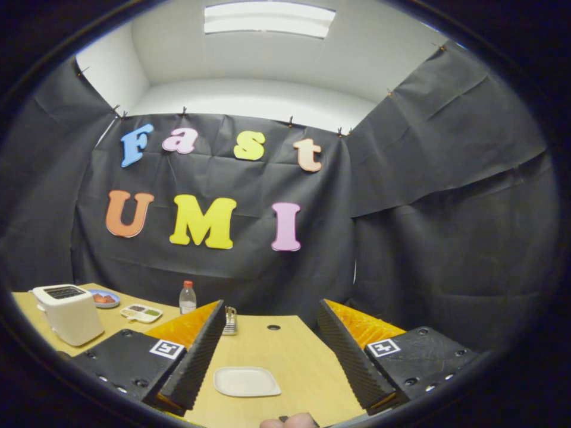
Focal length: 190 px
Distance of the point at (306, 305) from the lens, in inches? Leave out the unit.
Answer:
39.5
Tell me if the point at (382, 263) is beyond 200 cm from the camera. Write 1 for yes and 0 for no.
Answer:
0
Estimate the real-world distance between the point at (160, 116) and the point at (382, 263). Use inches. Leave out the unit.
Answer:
70.3
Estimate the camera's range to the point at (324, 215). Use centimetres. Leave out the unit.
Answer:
114.9
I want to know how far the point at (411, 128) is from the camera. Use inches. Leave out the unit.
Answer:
24.4
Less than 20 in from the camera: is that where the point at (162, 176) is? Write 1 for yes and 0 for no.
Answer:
0
